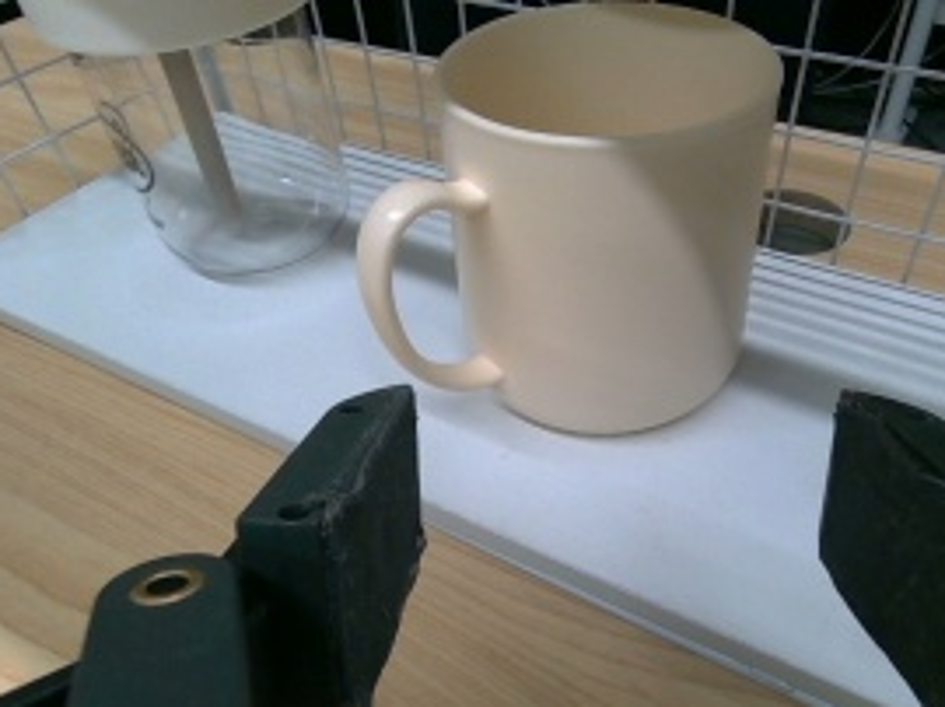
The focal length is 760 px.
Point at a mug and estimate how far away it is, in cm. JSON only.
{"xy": [593, 355], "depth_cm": 19.6}
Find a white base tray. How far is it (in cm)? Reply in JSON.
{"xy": [663, 519], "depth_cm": 20.1}
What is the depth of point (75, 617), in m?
0.206
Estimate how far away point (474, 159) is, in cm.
16.9
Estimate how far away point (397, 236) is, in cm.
16.3
